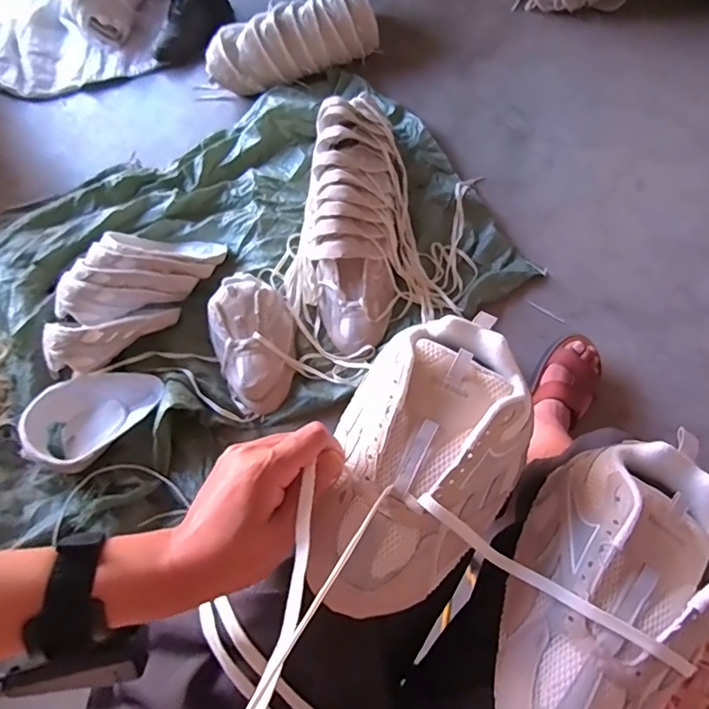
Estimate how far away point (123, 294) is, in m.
0.880
